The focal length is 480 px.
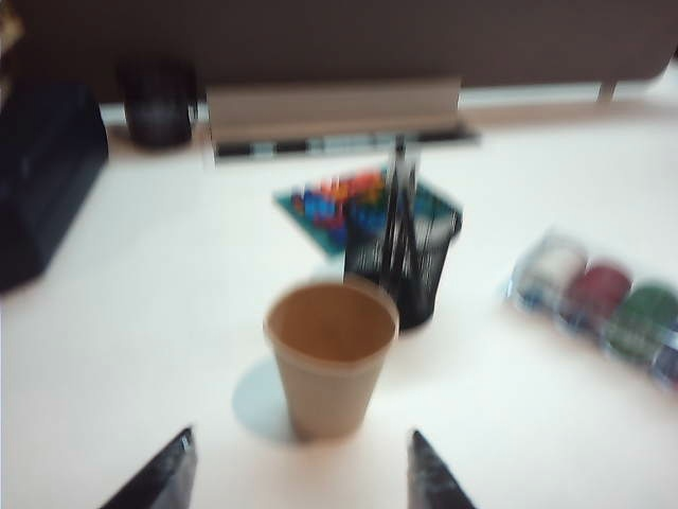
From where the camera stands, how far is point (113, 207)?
1.662 feet

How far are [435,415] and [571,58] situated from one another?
0.693m

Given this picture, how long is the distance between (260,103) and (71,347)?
41.3cm

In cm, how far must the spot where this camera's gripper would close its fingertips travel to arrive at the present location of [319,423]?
21.2

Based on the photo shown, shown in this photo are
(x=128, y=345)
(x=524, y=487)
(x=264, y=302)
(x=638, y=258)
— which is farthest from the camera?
(x=638, y=258)

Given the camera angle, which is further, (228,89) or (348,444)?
(228,89)

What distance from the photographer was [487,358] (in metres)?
0.377

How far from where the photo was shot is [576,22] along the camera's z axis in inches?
29.38

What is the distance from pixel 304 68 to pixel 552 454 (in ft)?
1.853

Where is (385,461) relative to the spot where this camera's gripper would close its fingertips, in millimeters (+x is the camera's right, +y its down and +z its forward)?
(33, 93, 212)

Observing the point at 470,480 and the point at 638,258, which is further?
the point at 638,258

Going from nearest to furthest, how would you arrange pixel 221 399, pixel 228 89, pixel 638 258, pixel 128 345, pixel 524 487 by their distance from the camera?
pixel 524 487 → pixel 221 399 → pixel 128 345 → pixel 638 258 → pixel 228 89

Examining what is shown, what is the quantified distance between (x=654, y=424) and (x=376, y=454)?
199 millimetres

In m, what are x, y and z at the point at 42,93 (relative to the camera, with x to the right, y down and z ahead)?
(-0.320, -0.170, 0.506)

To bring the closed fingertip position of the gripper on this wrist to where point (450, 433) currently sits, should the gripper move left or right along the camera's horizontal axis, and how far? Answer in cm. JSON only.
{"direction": "right", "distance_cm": 7.8}

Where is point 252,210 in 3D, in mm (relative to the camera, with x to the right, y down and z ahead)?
(-103, -49, 517)

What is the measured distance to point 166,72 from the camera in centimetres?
57.7

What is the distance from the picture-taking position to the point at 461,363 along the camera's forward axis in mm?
372

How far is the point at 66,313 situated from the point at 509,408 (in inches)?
13.72

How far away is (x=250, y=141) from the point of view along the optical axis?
0.644 meters

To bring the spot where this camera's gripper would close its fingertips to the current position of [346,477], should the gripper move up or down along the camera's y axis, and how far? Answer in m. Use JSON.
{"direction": "down", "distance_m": 0.099}

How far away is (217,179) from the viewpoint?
1.843 ft

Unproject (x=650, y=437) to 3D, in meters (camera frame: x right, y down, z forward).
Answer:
(0.208, 0.125, 0.331)

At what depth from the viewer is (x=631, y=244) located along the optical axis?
509 mm

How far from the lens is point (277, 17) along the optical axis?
2.039 feet

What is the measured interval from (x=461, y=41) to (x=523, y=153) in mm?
197
